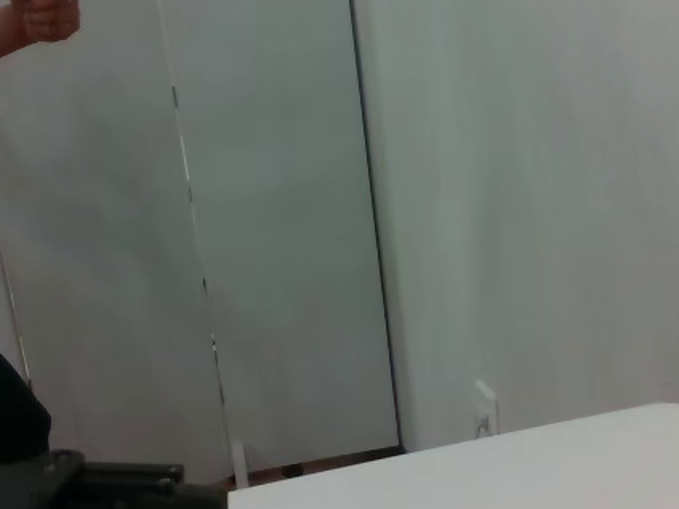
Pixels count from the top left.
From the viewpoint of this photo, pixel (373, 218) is one hundred sixty-nine centimetres away.
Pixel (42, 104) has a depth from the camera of one hundred fifty-nine centimetres.
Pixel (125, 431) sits one hundred seventy-nine centimetres from the camera.
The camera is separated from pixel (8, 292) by one hundred sixty-eight centimetres.
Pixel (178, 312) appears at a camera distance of one hundred seventy-three centimetres.
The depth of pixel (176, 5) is one hundred fifty-five centimetres.
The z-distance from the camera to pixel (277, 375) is one hundred seventy-six centimetres.
